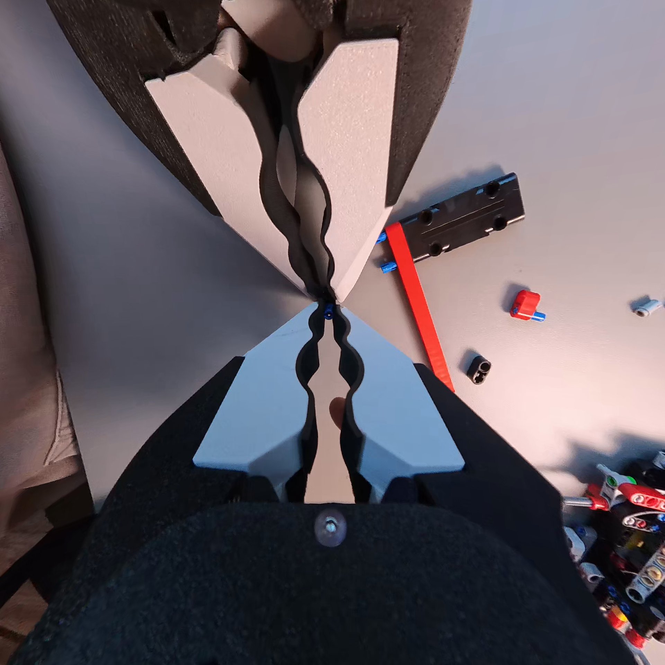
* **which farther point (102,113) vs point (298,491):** point (298,491)
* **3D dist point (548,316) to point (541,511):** 13.5cm
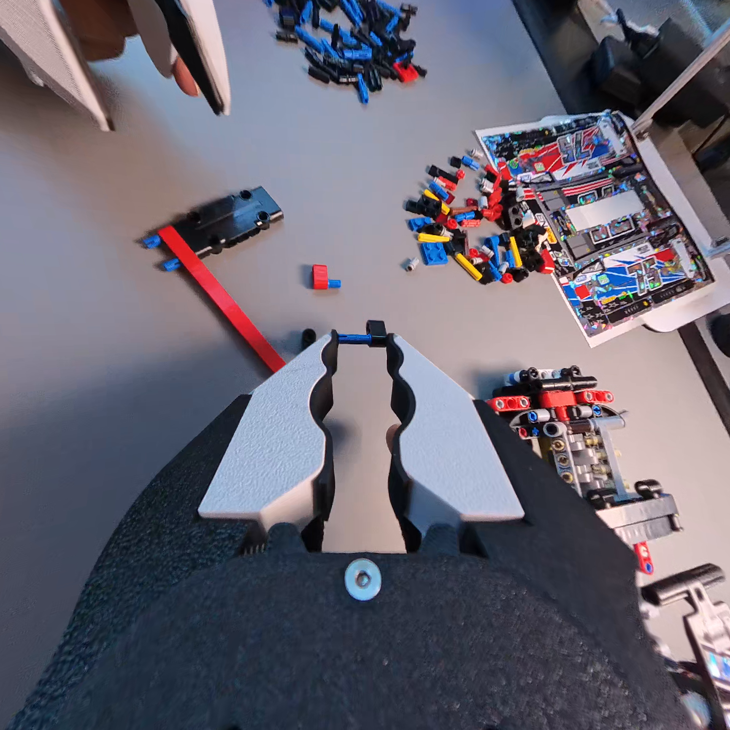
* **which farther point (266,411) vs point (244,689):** point (266,411)
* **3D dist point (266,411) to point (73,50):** 11.1cm
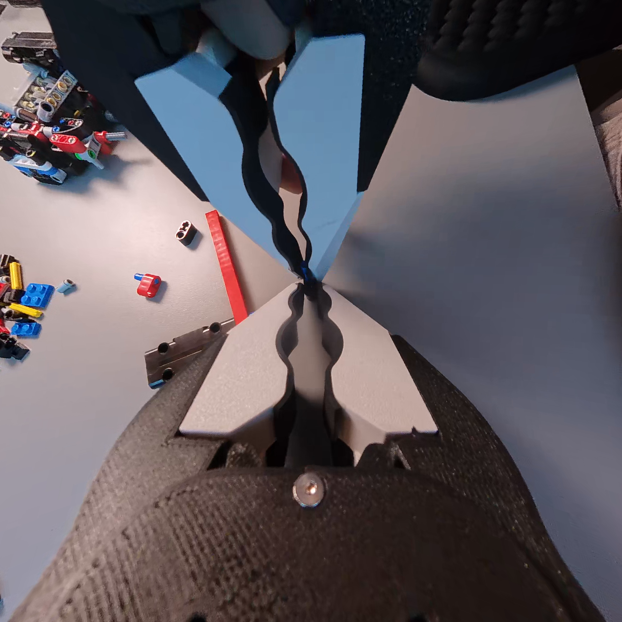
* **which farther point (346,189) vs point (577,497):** point (577,497)
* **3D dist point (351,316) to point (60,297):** 20.3cm
